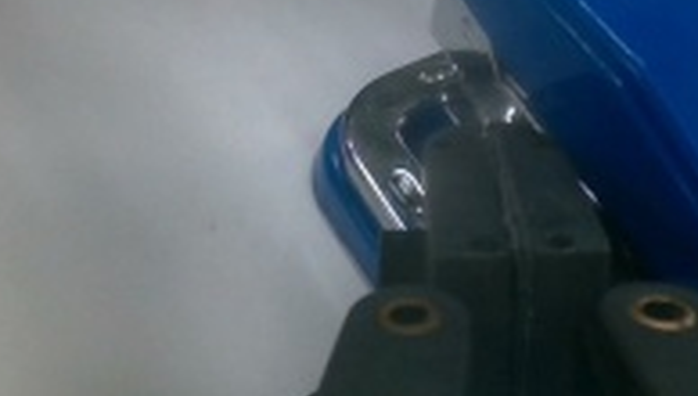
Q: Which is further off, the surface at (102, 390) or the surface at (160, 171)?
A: surface at (160, 171)
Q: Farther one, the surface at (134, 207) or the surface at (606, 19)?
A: surface at (134, 207)
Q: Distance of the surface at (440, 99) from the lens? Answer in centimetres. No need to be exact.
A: 12
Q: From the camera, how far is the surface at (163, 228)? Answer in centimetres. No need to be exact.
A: 13
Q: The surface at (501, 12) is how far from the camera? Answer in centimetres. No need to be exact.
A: 9
